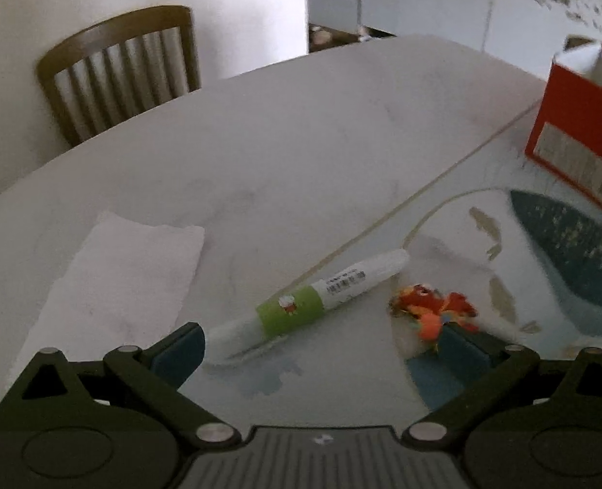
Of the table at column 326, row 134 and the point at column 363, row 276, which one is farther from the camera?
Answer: table at column 326, row 134
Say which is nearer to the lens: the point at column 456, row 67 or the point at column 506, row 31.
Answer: point at column 456, row 67
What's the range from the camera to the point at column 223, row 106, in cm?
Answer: 38.4
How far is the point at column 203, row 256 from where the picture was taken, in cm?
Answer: 24.6
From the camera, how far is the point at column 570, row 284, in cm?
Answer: 21.4
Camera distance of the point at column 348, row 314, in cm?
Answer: 21.4
